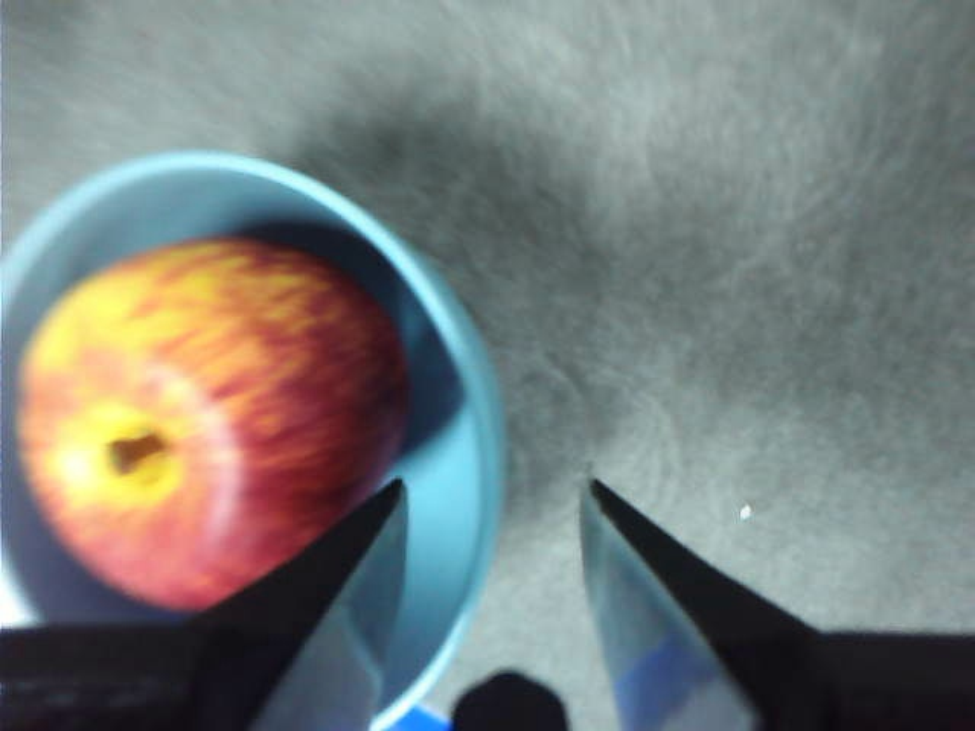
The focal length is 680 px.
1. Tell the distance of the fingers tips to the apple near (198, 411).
0.057 metres
